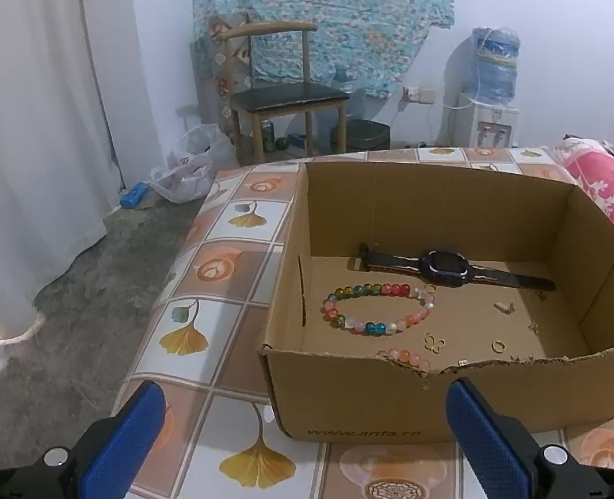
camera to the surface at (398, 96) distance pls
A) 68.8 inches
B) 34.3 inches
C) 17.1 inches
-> A
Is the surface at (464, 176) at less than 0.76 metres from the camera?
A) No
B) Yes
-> B
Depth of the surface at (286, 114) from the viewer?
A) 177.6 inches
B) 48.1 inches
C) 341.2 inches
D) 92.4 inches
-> B
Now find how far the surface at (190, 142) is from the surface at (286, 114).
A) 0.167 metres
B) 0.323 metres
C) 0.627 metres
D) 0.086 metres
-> C
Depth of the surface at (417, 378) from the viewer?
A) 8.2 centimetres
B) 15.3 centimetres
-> B
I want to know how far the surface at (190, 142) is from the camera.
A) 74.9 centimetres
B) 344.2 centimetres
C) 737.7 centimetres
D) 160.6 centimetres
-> D
